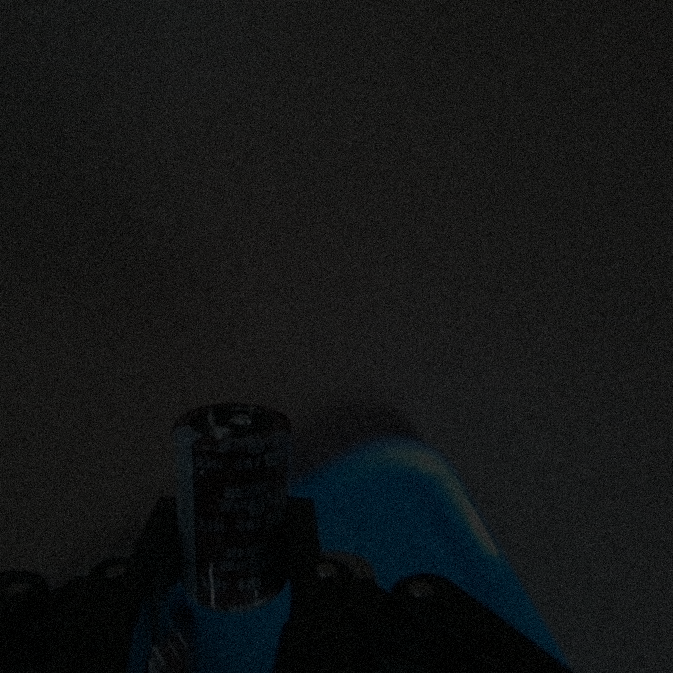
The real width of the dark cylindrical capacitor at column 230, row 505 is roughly 2.9 cm.
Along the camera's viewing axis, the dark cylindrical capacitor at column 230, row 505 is 13.3 cm out.
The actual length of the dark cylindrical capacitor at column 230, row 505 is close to 5.3 cm.
